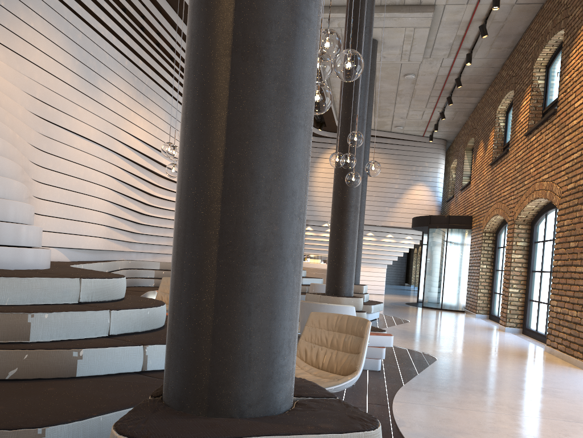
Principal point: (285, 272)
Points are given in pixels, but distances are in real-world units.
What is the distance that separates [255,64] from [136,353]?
7.18 ft

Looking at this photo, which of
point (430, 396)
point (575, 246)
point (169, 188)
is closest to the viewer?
point (430, 396)

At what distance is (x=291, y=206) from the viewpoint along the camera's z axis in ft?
4.37

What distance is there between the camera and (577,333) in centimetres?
670

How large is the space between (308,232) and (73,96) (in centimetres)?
1353

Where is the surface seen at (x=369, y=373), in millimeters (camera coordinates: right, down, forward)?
(891, 1056, 5319)

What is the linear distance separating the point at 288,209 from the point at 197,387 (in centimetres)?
52

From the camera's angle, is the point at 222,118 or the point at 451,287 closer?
the point at 222,118

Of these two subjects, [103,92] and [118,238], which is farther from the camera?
[118,238]

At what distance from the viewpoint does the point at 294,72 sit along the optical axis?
1.30 m

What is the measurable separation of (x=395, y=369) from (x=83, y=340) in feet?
11.9

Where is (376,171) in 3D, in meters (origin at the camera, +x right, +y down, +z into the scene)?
(0.94, -1.05, 5.21)

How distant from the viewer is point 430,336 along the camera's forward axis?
28.4 feet

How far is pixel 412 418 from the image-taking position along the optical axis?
149 inches

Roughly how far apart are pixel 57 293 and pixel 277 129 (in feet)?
8.02

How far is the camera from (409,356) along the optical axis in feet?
21.3

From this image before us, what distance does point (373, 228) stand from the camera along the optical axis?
773 inches

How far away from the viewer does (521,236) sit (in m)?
10.0

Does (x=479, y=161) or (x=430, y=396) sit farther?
(x=479, y=161)

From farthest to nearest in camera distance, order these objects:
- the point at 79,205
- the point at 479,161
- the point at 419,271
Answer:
the point at 419,271 > the point at 479,161 > the point at 79,205

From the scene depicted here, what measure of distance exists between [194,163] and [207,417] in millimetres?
653

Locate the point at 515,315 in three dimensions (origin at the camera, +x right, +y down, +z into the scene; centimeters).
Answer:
(462, 85, 1009)

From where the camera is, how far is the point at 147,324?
3.47 metres
